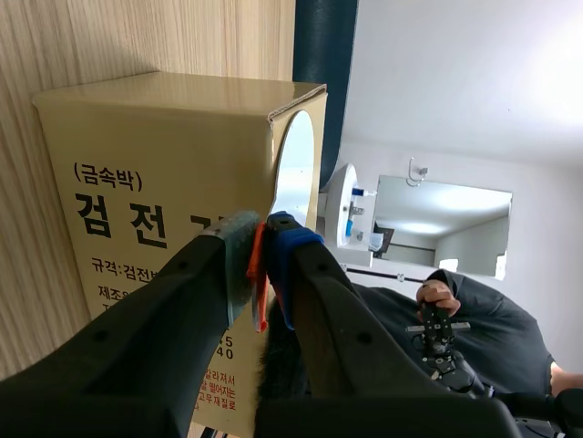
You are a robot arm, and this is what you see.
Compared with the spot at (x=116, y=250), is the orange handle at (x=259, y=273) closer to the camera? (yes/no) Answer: yes
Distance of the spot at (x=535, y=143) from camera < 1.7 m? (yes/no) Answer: no
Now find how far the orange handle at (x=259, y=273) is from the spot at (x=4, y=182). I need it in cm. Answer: 11.1
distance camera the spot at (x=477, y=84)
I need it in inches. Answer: 70.2
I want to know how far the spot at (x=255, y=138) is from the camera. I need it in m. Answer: 0.121
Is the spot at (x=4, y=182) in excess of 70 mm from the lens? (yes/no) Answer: yes
